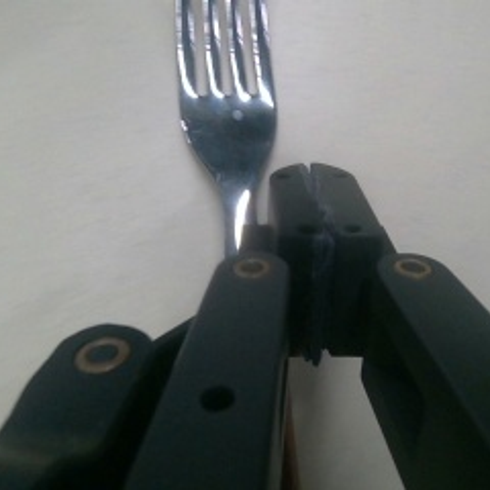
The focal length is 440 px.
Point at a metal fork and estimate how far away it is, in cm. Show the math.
Pixel: (227, 101)
Edges: (183, 129), (274, 122)
Apparent span = sqrt((274 - 183)^2 + (129 - 122)^2) = 91 px
Actual span: about 2.4 cm
Depth = focal length * actual span / apparent span = 440 * 2.4 / 91 = 11.6 cm
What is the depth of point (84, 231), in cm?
10.6
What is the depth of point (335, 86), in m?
0.121
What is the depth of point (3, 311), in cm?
10.0
